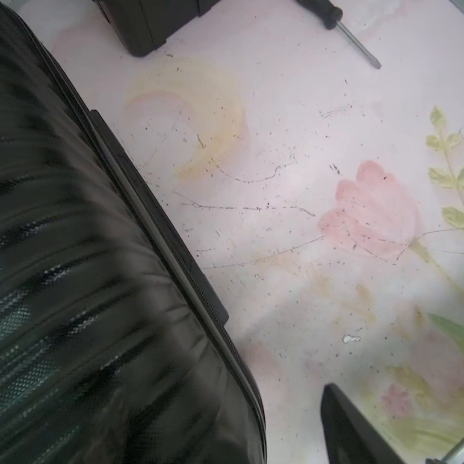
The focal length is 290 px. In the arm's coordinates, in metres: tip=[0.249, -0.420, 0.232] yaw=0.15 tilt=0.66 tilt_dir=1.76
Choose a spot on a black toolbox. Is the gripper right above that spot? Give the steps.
Black toolbox: at (147, 15)
Where the gripper would land: (235, 330)
Error right in the picture: about -0.090 m
Error up in the picture: about 0.312 m
Picture right, in the arm's axes = (cos(yaw), sin(yaw)) = (cos(0.15), sin(0.15)) = (0.989, 0.149)
Picture up, in the arm's axes = (-sin(yaw), cos(yaw)) = (-0.149, 0.989)
Move = error right * picture right + error up * picture up = -0.090 * (0.989, 0.149) + 0.312 * (-0.149, 0.989) = (-0.135, 0.295) m
Target = tip + move = (0.249, -0.420) + (-0.135, 0.295) = (0.114, -0.125) m
Length of the move = sqrt((-0.135)^2 + 0.295^2) = 0.324 m
Lined up (within 0.02 m)? 0.324 >= 0.02, so no
